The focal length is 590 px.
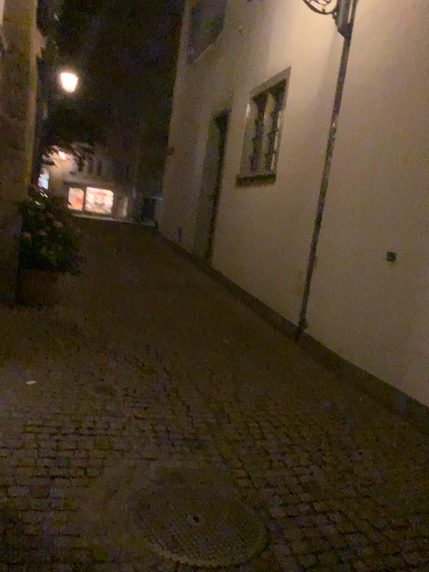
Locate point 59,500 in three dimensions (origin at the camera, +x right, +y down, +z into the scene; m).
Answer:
(-0.78, 1.07, 2.92)

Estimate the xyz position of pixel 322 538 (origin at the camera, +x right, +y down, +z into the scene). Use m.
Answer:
(0.55, 1.28, 2.93)

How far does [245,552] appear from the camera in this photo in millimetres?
2753

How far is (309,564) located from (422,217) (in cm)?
287

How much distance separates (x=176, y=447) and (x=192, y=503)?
64 cm

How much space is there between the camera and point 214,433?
158 inches

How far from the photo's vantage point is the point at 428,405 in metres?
4.42

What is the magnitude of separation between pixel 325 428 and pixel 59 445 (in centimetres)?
191

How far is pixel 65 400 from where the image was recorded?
414 cm

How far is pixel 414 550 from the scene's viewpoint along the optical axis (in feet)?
9.44

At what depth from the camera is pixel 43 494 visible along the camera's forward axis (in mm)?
2941

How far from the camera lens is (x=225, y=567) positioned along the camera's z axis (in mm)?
2631

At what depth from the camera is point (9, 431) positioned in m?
3.54

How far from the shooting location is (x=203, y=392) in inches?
188

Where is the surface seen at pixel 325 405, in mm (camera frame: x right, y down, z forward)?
(895, 967, 4707)
